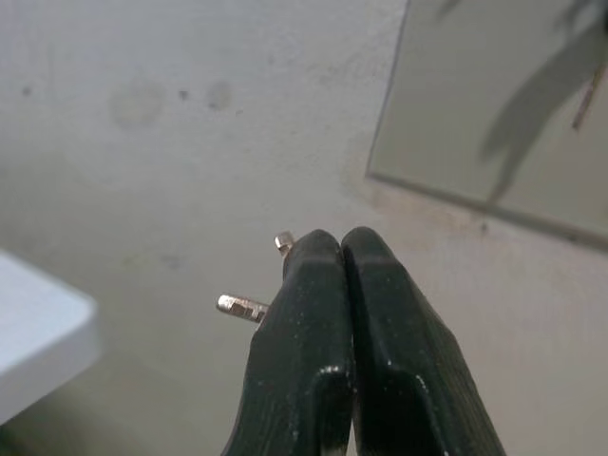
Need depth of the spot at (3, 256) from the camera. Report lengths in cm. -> approx. 34.2 centimeters
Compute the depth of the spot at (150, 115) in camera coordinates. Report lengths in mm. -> approx. 373 millimeters
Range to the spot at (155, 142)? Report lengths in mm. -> approx. 382 millimeters
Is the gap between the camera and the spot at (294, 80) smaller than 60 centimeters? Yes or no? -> yes
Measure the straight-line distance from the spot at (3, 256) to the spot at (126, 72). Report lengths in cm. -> approx. 20.2 centimeters
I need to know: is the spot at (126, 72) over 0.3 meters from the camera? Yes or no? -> yes
